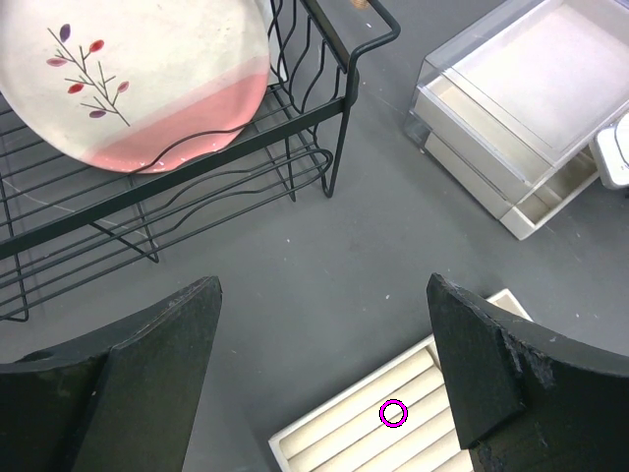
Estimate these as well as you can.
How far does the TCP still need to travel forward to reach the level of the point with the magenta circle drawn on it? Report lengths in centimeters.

Around 0.7 cm

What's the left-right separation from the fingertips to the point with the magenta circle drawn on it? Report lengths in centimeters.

5.8 cm to the right

